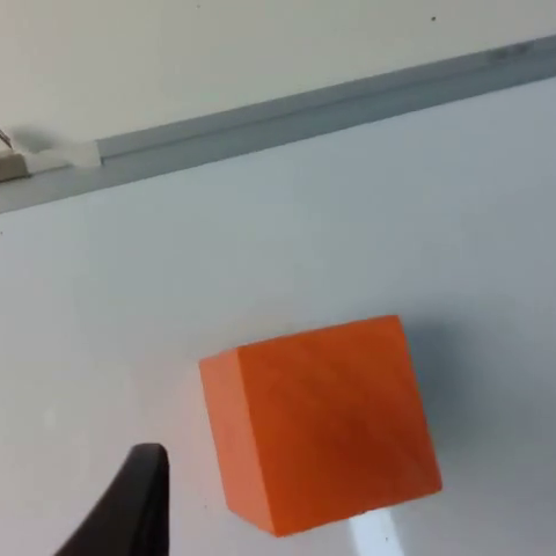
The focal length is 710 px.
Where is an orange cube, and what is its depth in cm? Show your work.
Pixel: (322, 436)
Opposite edges: (295, 333), (341, 519)
Span in pixels = sqrt((341 - 295)^2 + (519 - 333)^2) = 192 px
Actual span: about 5.1 cm
Depth = focal length * actual span / span in pixels = 710 * 5.1 / 192 = 18.9 cm
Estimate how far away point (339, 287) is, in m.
0.27
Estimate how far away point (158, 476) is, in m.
0.10
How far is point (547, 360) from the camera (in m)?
0.28
